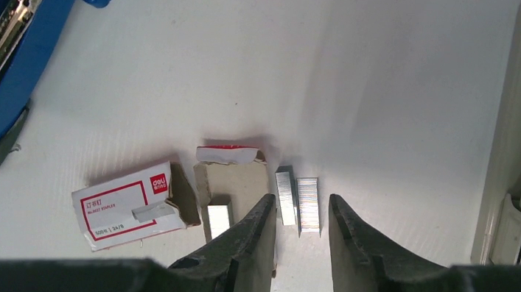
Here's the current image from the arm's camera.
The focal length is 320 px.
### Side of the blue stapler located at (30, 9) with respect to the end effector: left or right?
left

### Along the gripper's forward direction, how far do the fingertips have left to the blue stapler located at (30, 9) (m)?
0.07

